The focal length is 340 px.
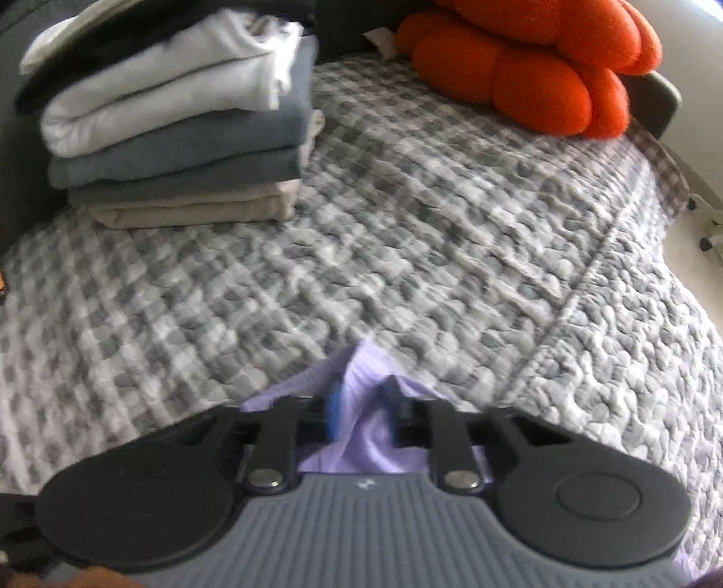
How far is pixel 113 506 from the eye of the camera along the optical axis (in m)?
0.038

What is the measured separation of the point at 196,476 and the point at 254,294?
17.5cm

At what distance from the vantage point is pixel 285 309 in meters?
0.213

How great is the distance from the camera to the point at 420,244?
9.65 inches

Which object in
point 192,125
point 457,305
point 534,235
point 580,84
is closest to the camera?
point 192,125

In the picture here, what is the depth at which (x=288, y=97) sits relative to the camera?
6.63 inches

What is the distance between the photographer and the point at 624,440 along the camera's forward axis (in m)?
0.148

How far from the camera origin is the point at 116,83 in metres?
0.123

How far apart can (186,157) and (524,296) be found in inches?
9.67

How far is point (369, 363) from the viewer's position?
0.164 metres

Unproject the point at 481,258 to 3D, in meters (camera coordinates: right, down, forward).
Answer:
(0.086, -0.031, 0.235)

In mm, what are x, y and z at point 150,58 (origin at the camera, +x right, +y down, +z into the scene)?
(-116, -132, 119)

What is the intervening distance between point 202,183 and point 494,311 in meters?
0.216

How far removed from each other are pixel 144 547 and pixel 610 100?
54.0 centimetres

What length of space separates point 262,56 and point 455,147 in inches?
8.56

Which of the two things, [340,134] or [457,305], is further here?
[340,134]

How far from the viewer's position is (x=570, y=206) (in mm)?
265

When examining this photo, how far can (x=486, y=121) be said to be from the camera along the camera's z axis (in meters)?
0.340

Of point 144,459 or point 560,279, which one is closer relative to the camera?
point 144,459

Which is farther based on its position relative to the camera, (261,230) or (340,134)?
(340,134)

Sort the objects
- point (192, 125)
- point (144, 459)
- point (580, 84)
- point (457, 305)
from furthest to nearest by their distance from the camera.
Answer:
point (580, 84) > point (457, 305) > point (192, 125) > point (144, 459)

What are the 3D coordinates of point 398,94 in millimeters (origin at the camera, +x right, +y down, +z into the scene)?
(43, -251, 354)

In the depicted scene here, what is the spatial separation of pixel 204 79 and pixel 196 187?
83mm
